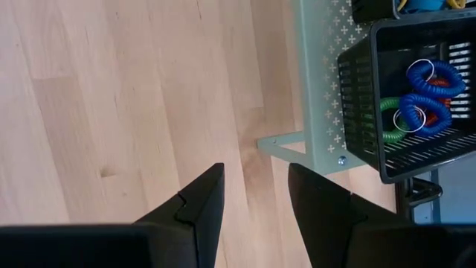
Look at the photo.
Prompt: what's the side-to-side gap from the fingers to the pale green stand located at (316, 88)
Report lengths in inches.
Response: right 2.3 inches

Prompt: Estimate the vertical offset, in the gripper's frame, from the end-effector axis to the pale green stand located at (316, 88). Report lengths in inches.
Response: up 0.7 inches

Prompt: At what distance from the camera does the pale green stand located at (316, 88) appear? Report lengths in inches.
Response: 8.3 inches

